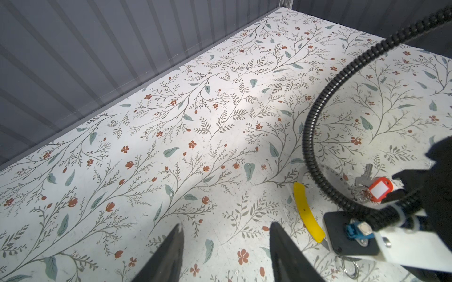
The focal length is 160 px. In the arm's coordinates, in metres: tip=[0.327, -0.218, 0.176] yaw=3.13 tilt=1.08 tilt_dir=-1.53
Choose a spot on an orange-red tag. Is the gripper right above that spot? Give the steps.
Orange-red tag: pixel (382, 187)
Going straight down, the gripper lands at: (237, 248)
Offset right in the picture ~ 0.230 m
Offset up in the picture ~ 0.071 m
Picture right, in the arm's axes = (cos(yaw), sin(yaw)) = (cos(3.13), sin(3.13)) = (-1.000, 0.012)
Picture up, in the arm's axes = (-sin(yaw), cos(yaw)) = (-0.012, -1.000)
Move = offset right * picture right + offset up * picture up = 0.230 * (-1.000, 0.012) + 0.071 * (-0.012, -1.000) = (-0.231, -0.068) m
Goal = tip + move = (0.327, -0.218) + (-0.231, -0.068) = (0.096, -0.286) m
Distance to move = sqrt((-0.231)**2 + (-0.068)**2) = 0.241 m
Lined up (within 0.02 m)? 0.241 >= 0.02, so no
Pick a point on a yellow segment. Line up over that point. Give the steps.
Yellow segment: pixel (314, 229)
Going straight down, the gripper lands at: (237, 248)
Offset right in the picture ~ 0.112 m
Offset up in the picture ~ 0.019 m
Picture right, in the arm's axes = (cos(yaw), sin(yaw)) = (cos(3.13), sin(3.13)) = (-1.000, 0.012)
Picture up, in the arm's axes = (-sin(yaw), cos(yaw)) = (-0.012, -1.000)
Move = offset right * picture right + offset up * picture up = 0.112 * (-1.000, 0.012) + 0.019 * (-0.012, -1.000) = (-0.112, -0.018) m
Goal = tip + move = (0.327, -0.218) + (-0.112, -0.018) = (0.215, -0.236) m
Distance to move = sqrt((-0.112)**2 + (-0.018)**2) = 0.113 m
Lined up to begin with (within 0.02 m)? 0.113 >= 0.02, so no
